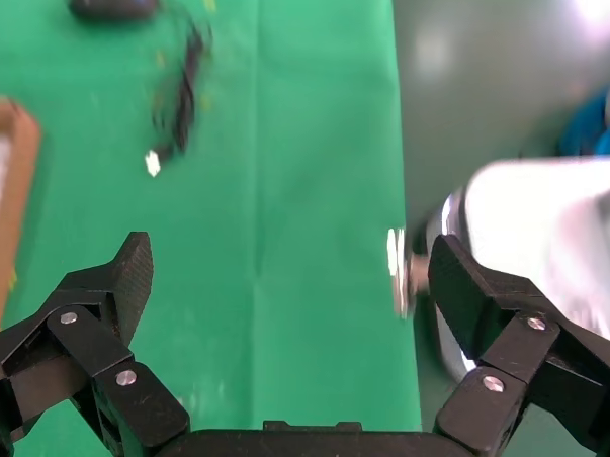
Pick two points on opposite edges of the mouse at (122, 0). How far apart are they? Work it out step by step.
Real span ~ 10.0 cm
Endpoints: (70, 0), (158, 0)
Span in the image = 158 - 70 = 88 px
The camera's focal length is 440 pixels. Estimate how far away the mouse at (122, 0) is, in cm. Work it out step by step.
Depth = focal length * real span / span in the image = 440 * 10.0 / 88 = 50.0 cm
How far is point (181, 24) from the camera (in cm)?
52.1
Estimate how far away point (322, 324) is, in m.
0.409
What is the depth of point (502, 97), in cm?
50.1
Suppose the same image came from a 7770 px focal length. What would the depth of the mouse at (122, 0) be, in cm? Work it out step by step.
Depth = focal length * real span / span in the image = 7770 * 10.0 / 88 = 883.0 cm
